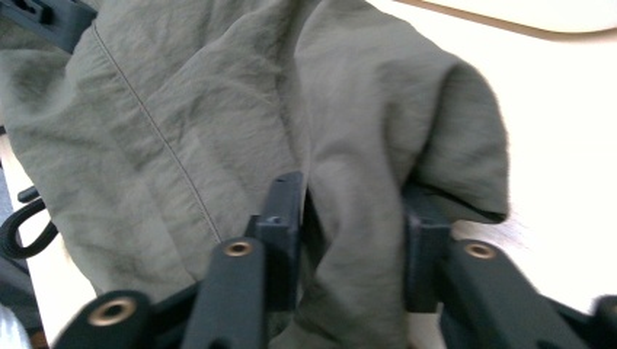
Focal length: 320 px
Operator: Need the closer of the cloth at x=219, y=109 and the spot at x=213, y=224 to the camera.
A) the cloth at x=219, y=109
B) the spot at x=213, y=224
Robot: B)
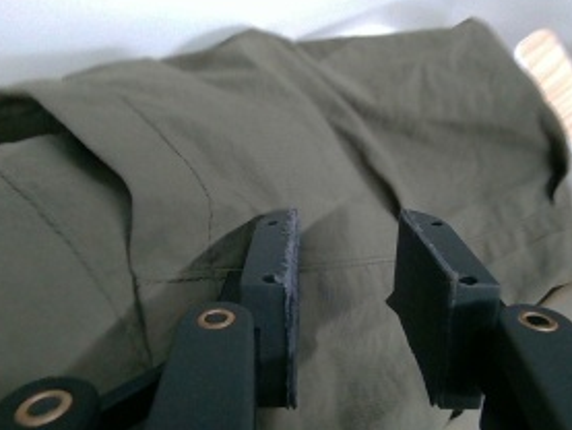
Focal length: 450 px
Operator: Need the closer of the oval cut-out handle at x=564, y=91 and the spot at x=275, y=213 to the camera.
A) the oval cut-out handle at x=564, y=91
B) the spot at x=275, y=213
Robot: B)
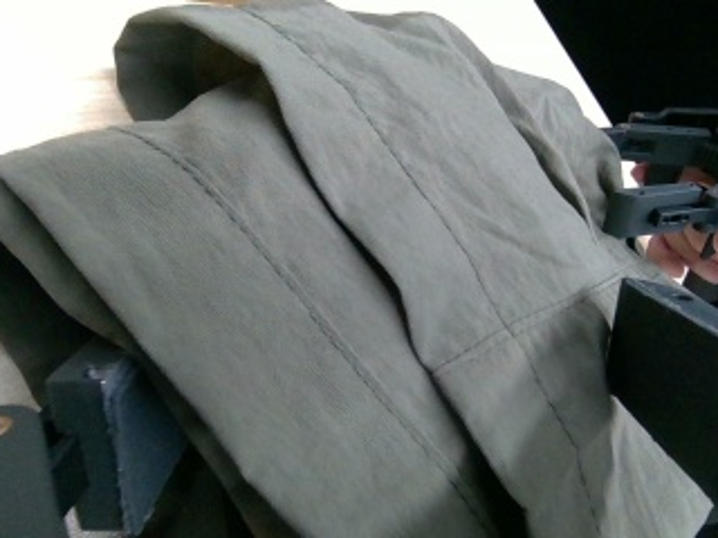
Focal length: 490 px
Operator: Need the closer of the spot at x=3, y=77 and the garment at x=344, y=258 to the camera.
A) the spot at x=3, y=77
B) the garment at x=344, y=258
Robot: B)
